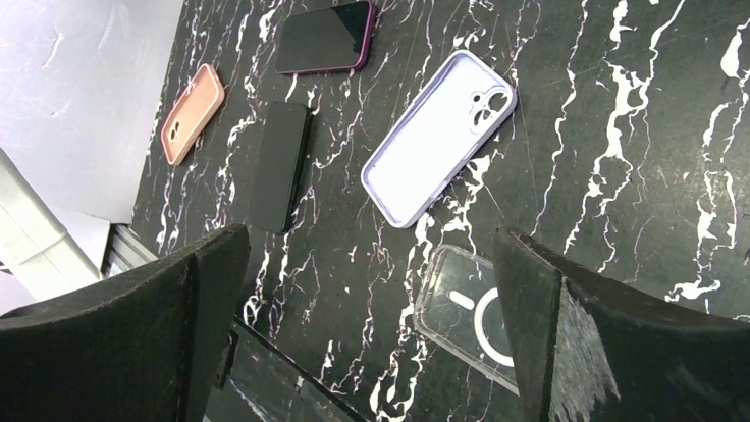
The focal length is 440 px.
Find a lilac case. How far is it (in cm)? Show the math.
Pixel: (454, 115)
Endpoints: (377, 204), (492, 70)
Size in pixels = √((492 - 377)² + (204 - 70)²) = 177 px
Physical size ≈ 15.3 cm
Depth = focal length × physical size / size in pixels = 440 × 15.3 / 177 = 38.0 cm
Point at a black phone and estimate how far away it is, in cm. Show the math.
Pixel: (286, 121)
Endpoints: (268, 231), (290, 103)
Size in pixels = √((290 - 268)² + (231 - 103)²) = 130 px
Physical size ≈ 14.7 cm
Depth = focal length × physical size / size in pixels = 440 × 14.7 / 130 = 49.8 cm
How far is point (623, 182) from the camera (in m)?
0.29
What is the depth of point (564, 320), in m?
0.09
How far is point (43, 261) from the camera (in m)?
0.43
